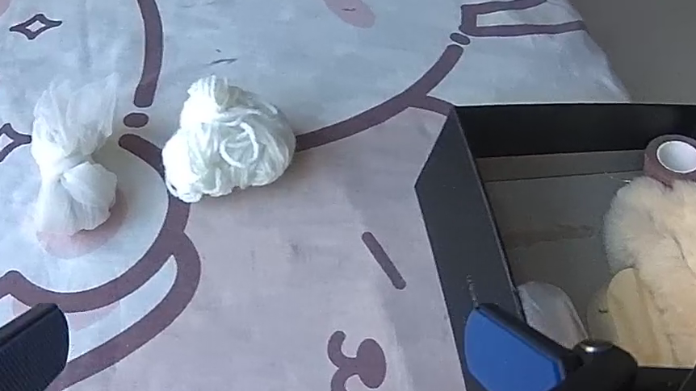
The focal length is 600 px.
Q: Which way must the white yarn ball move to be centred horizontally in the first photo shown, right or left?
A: Right
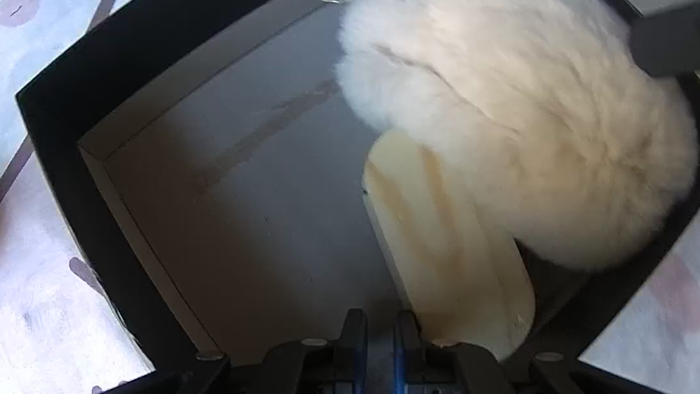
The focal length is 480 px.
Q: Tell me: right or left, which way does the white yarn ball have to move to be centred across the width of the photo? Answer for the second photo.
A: Left
